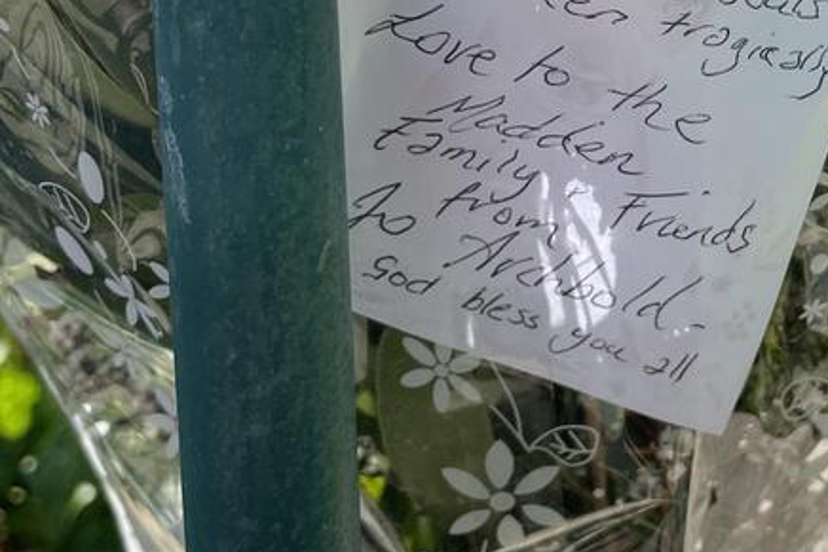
What does the eucalyptus leaf located at (428,431) measure across? No need to be exact.
2 cm

distance from camera to the eucalyptus leaf located at (428,431)? No need to be exact.
59 cm

